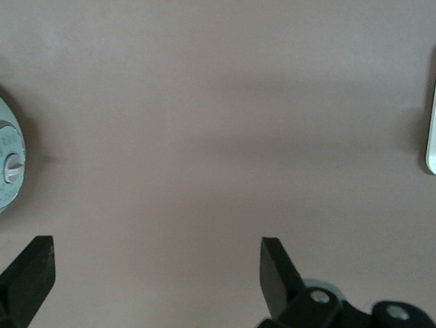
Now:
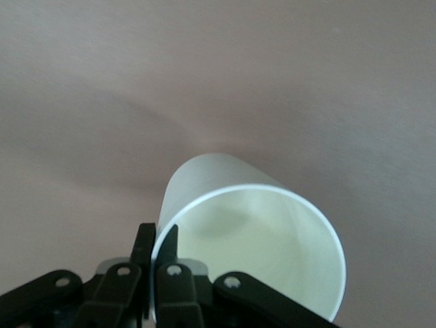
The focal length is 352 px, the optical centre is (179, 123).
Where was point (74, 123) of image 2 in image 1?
[132, 34]
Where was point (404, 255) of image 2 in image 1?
[313, 46]
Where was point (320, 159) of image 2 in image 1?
[255, 11]
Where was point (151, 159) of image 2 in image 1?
[173, 39]
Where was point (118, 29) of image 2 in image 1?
out of view
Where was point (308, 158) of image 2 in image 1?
[248, 12]
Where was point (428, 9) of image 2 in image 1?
out of view
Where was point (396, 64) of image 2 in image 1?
out of view
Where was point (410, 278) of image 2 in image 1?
[320, 57]
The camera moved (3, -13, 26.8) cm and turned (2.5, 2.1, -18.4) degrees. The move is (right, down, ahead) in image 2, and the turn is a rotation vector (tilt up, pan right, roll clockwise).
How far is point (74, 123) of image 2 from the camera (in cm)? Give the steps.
Same point in image 1: (132, 34)
Lens distortion: small
Without the rotation = (132, 34) rotated by (-2.5, -2.1, 18.4) degrees = (148, 37)
Disparity in y = 37 - 123 = -86 px
Pixels from centre = 37 - 123 = -86 px
Depth = (focal length * move down - pixels from centre * move ahead) / disparity = (352 * (-13) - (-86) * 26.8) / (-86) = (-4576 - (-2304.8)) / (-86) = -2271.2 / (-86) = 26.4 cm
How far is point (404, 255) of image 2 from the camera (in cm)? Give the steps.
Same point in image 1: (313, 46)
Lens distortion: small
Without the rotation = (313, 46) rotated by (-2.5, -2.1, 18.4) degrees = (312, 106)
Disparity in y = 106 - 255 = -149 px
Pixels from centre = 106 - 123 = -17 px
Depth = (focal length * move down - pixels from centre * move ahead) / disparity = (352 * (-13) - (-17) * 26.8) / (-149) = (-4576 - (-455.6)) / (-149) = -4120.4 / (-149) = 27.7 cm
